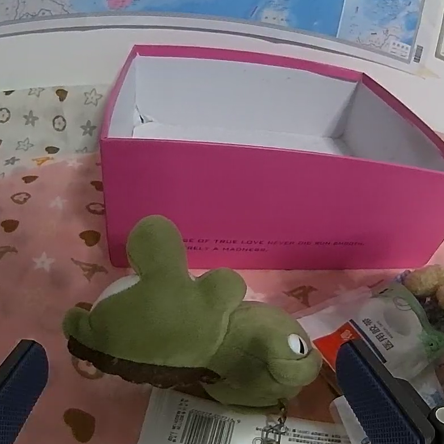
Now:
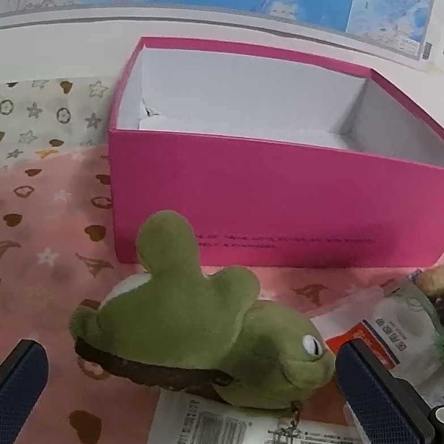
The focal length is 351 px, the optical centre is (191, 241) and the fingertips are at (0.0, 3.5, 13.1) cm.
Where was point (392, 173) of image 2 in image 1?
[382, 176]
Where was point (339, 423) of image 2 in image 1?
[326, 420]
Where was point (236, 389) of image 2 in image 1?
[223, 387]
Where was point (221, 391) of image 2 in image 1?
[209, 389]
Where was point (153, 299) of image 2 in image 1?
[142, 301]
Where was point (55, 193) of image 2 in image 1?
[51, 199]
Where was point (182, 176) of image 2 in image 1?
[175, 182]
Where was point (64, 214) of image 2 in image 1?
[60, 220]
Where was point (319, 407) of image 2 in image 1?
[306, 405]
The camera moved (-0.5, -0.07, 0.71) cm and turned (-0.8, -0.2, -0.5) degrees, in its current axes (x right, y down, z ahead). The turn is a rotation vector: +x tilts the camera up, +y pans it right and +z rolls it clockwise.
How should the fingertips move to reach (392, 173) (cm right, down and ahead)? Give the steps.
In image 1: (382, 176)
Lens distortion: too large to triangulate
Depth by eye ≈ 19.8 cm
Right of the camera ≈ 13.1 cm
Down from the camera ≈ -4.5 cm
From the fingertips = (right, down, depth) - fingertips = (13.1, -4.5, 19.8) - (0.0, 3.5, 13.1) = (13.1, -8.0, 6.7) cm
Is that point where the fingertips would close? no
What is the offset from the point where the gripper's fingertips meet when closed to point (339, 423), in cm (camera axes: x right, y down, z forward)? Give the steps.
In image 1: (326, 420)
Lens distortion: too large to triangulate
Depth by eye ≈ 16.2 cm
Right of the camera ≈ 8.2 cm
Down from the camera ≈ 10.0 cm
From the fingertips = (right, down, depth) - fingertips = (8.2, 10.0, 16.2) - (0.0, 3.5, 13.1) = (8.2, 6.5, 3.1) cm
Is that point where the fingertips would close? no
